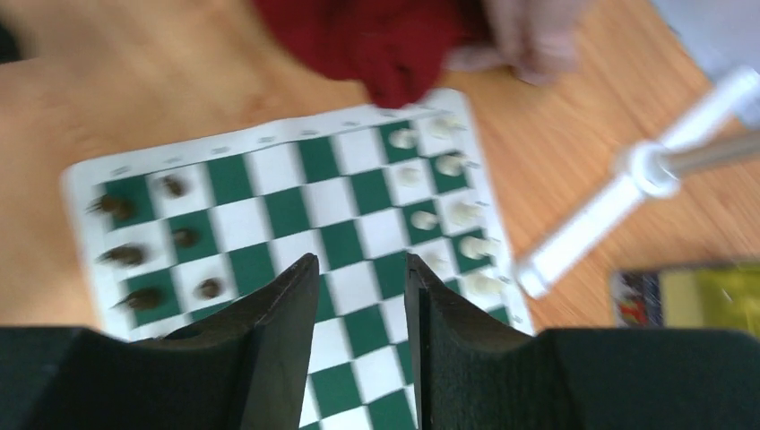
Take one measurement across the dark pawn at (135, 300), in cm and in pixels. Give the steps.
True span ≈ 3.1 cm
Edges: (117, 304), (161, 295)
Apparent span = √((161 - 117)² + (304 - 295)²) = 45 px
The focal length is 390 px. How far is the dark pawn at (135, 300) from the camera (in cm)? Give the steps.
Depth = focal length · true span / apparent span = 390 · 3.1 / 45 = 26.9 cm
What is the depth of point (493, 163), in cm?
36.5
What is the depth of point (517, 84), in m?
0.38
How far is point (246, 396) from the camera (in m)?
0.07
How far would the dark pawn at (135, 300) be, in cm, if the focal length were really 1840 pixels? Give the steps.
Depth = focal length · true span / apparent span = 1840 · 3.1 / 45 = 126.8 cm
